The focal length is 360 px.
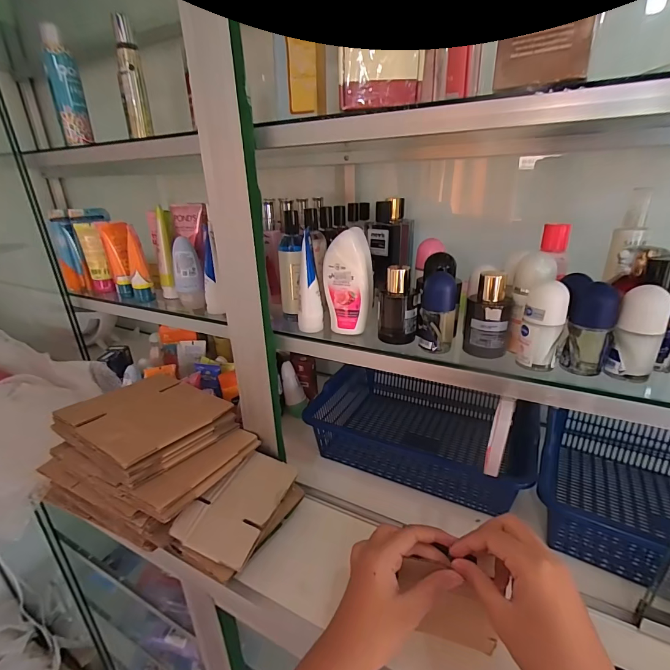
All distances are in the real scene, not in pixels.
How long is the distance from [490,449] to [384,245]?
345 millimetres

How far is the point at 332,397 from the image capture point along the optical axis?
67.4 cm

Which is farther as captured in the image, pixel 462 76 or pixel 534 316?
pixel 462 76

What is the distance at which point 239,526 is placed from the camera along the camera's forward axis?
1.415 feet

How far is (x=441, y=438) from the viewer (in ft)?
2.16

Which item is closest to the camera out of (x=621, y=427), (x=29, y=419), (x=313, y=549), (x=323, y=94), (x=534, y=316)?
(x=534, y=316)

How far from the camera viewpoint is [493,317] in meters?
0.37

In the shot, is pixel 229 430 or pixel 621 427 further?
pixel 621 427

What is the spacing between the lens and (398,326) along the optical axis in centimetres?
43.0

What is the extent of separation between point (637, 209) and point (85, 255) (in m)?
0.87

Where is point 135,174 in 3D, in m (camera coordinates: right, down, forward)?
(-0.735, -0.591, 1.335)

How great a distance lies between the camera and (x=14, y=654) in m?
1.02

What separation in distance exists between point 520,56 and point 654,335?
0.863ft

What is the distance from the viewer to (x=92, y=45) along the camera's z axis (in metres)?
0.85

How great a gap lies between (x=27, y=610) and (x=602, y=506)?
1517 mm

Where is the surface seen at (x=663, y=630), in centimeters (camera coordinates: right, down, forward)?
(32.5, 29.3, 36.0)

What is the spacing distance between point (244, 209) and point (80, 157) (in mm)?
1031

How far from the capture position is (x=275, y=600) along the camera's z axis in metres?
0.40

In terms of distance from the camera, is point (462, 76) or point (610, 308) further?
point (462, 76)

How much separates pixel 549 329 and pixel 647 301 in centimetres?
8.1

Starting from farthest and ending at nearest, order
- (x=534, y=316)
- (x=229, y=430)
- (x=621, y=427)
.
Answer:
(x=621, y=427) > (x=229, y=430) > (x=534, y=316)

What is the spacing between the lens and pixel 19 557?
1.00 m

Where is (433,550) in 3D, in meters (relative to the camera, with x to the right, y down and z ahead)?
(0.096, 0.212, 0.356)
